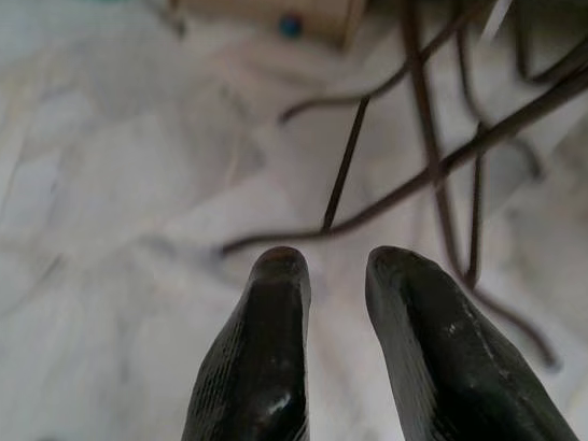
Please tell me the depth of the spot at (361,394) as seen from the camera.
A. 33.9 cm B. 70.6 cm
B
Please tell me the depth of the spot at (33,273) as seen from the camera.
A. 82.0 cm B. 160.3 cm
A
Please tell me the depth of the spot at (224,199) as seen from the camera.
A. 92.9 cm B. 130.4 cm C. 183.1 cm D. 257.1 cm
A
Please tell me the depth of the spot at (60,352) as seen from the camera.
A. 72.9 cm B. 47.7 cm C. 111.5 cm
A
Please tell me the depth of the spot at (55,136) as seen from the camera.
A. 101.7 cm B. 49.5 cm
A
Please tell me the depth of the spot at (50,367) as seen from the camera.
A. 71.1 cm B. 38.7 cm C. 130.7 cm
A
